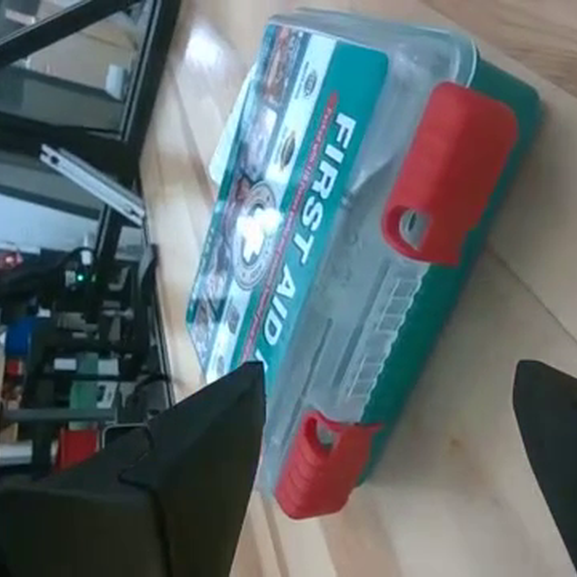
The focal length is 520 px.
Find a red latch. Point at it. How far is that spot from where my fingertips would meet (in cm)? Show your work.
Where the fingertips would meet: at (393, 381), depth ≈ 10.9 cm
Red latch: at (465, 137), depth ≈ 11.4 cm
Ahead = object depth − fingertip depth = 11.4 − 10.9 = 0.5 cm
Right of the fingertips ≈ 1.6 cm
Down from the fingertips ≈ -5.3 cm
Distance = √(ahead² + right² + down²) = √(0.5² + 1.6² + (-5.3)²) = 5.6 cm
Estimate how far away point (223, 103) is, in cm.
38.7
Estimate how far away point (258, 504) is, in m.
0.260
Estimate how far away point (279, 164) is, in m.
0.167
